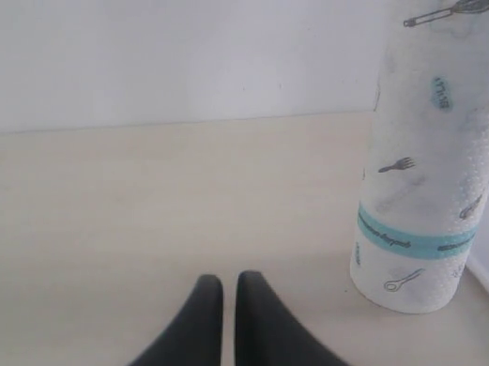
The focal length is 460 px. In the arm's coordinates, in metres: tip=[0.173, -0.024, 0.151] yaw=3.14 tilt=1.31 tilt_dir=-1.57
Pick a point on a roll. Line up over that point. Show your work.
Roll: pixel (457, 63)
Going straight down, the gripper lands: below the picture
Offset right in the picture: about 0.120 m
Offset up in the picture: about 0.165 m
Picture right, in the arm's axes = (cos(yaw), sin(yaw)) = (cos(3.14), sin(3.14)) = (-1.000, 0.002)
Picture up, in the arm's axes = (-sin(yaw), cos(yaw)) = (-0.002, -1.000)
Move = offset right * picture right + offset up * picture up = 0.120 * (-1.000, 0.002) + 0.165 * (-0.002, -1.000) = (-0.120, -0.165) m
Goal = tip + move = (0.173, -0.024) + (-0.120, -0.165) = (0.053, -0.189) m
Distance to move = sqrt((-0.120)^2 + (-0.165)^2) = 0.204 m
Lined up before the move (within 0.02 m)? 0.204 >= 0.02, so no
